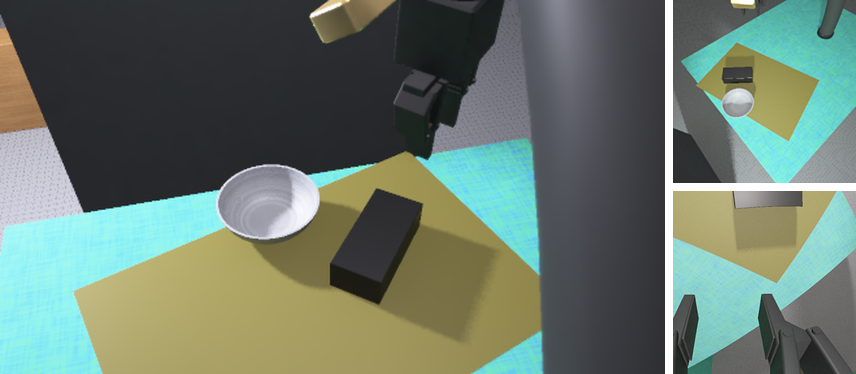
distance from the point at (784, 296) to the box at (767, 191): 0.287 m
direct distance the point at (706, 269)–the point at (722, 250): 0.062 m
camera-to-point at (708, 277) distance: 0.382 m
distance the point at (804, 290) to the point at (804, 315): 1.302 m
